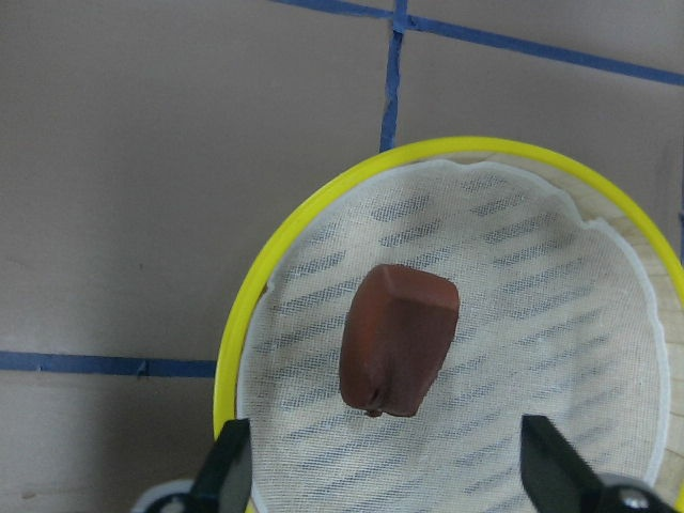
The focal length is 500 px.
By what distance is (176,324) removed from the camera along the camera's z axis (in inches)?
11.86

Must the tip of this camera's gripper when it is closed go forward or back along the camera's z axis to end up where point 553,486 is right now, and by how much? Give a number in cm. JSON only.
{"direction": "back", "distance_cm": 4.6}

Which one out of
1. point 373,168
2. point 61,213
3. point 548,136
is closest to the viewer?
point 373,168

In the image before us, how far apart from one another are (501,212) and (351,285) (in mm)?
96

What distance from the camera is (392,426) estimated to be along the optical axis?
0.267 m

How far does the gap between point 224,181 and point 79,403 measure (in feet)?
0.516

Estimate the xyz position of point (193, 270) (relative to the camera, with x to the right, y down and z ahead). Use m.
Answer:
(-0.093, 0.008, 0.306)

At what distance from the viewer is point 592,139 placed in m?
0.357

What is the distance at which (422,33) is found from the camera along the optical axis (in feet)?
1.116

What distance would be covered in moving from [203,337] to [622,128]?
32.9 cm

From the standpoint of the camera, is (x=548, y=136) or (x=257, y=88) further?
(x=548, y=136)

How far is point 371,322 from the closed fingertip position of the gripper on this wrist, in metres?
0.071

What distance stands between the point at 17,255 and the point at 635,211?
0.347 m

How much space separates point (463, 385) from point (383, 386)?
75 mm

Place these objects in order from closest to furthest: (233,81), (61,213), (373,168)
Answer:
(373,168) → (61,213) → (233,81)

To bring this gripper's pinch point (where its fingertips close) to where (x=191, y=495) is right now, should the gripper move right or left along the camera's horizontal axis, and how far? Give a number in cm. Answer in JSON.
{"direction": "left", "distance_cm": 4.5}

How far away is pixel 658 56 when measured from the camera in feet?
1.203

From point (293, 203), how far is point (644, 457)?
0.250m

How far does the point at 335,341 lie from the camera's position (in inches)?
10.49

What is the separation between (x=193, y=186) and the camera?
31.0 centimetres

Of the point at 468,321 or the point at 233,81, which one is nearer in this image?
the point at 468,321

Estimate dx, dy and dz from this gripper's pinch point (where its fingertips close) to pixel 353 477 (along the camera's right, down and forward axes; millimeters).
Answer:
(-8, 57, 100)

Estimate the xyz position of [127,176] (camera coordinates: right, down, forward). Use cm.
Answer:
(-13.3, -5.0, 30.4)

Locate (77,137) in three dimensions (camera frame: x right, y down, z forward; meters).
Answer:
(-0.162, -0.073, 0.299)

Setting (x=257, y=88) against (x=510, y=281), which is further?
(x=257, y=88)

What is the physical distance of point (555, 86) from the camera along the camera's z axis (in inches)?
13.79

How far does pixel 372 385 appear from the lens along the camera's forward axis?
22.3cm
